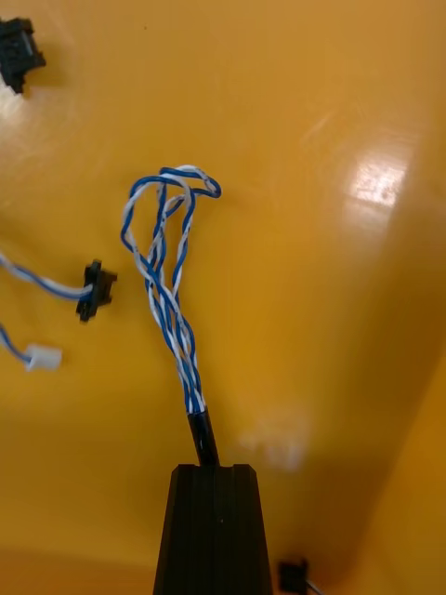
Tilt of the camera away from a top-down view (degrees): 14
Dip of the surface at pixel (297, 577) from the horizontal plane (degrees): 6
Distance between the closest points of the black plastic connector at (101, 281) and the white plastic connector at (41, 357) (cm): 1.5
